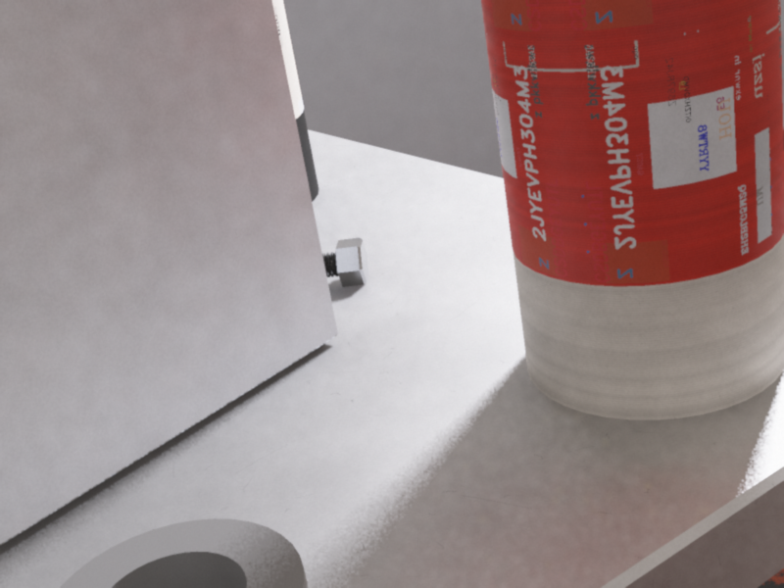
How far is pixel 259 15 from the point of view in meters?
0.33

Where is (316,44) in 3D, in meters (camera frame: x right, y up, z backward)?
(-0.192, 0.629, -2.846)

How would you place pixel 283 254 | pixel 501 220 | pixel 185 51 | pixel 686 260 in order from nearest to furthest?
pixel 686 260 → pixel 185 51 → pixel 283 254 → pixel 501 220

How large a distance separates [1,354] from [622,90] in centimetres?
16.8

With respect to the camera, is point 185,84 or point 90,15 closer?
point 90,15

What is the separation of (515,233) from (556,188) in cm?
2.8

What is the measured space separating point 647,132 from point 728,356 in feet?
0.22

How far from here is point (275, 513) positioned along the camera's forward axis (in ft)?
0.96

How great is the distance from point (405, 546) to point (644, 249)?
9.5cm

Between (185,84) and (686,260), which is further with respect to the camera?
(185,84)

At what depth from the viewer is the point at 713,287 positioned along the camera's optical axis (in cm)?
29.0

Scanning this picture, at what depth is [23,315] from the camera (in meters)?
0.29

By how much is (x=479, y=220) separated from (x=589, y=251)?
17.7 centimetres

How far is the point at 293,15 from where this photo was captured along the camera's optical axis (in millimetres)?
2802

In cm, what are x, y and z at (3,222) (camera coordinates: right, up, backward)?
(-9.7, 1.8, -28.1)

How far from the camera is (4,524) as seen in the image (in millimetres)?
295

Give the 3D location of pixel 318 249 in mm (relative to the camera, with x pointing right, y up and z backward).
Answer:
(-24, 14, -367)

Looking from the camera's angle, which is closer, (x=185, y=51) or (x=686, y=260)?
(x=686, y=260)

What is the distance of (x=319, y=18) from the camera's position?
2.83m

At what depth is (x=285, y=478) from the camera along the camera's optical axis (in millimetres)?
308

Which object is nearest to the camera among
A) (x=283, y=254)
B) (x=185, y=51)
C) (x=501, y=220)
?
(x=185, y=51)

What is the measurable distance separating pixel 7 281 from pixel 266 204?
0.290ft

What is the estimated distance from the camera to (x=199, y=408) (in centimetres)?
33.9
